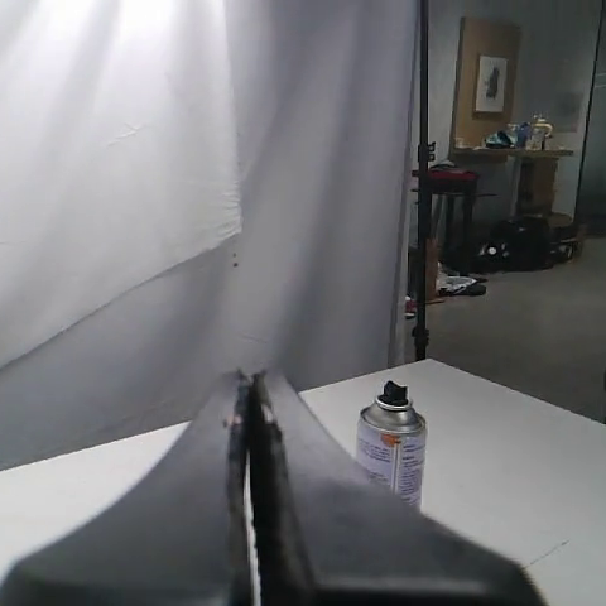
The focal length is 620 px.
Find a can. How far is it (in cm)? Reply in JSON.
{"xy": [392, 432], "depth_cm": 53.4}
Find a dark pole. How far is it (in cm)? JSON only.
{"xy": [422, 106], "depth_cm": 131.7}
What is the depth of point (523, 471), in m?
0.74
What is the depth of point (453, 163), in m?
5.24
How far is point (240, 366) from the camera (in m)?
1.26
